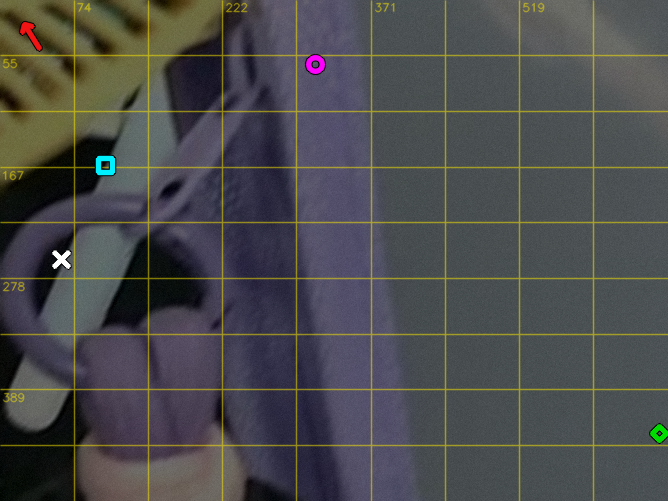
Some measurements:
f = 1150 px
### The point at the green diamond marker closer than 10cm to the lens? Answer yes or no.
No

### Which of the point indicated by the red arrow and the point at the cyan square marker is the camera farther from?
I think the point at the cyan square marker.

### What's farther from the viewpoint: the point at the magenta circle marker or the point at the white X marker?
The point at the white X marker is farther.

